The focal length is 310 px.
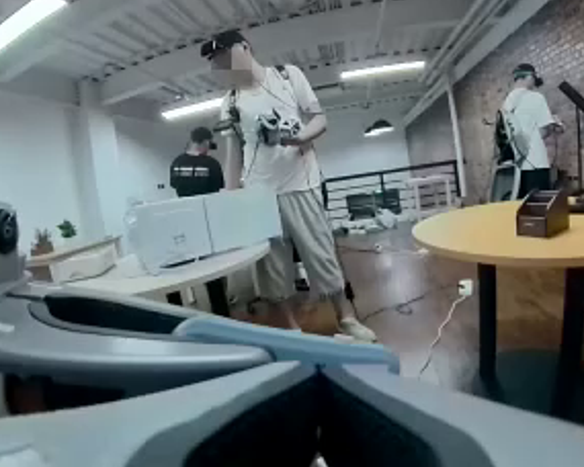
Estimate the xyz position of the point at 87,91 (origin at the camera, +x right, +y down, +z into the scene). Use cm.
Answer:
(-286.2, -189.7, 363.4)

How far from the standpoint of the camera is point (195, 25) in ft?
10.127

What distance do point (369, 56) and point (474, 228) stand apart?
15.010 ft

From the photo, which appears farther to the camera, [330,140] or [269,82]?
[330,140]

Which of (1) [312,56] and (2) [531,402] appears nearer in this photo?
(2) [531,402]

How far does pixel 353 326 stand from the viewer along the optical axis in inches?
73.62

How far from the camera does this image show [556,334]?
1.306m

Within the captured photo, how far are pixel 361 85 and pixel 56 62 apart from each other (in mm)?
4484

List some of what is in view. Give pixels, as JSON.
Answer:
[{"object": "knife", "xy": [275, 341]}]

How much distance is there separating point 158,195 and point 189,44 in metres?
2.676

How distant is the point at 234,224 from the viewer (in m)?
1.331

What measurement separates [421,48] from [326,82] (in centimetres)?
167.8

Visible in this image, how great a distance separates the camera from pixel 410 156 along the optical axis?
4962mm

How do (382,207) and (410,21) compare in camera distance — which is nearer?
(410,21)

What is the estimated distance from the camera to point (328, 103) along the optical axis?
16.272 feet

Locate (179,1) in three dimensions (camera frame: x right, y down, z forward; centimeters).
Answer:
(-116.8, -227.3, 252.7)

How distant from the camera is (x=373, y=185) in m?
5.038

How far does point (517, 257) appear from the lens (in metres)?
0.625
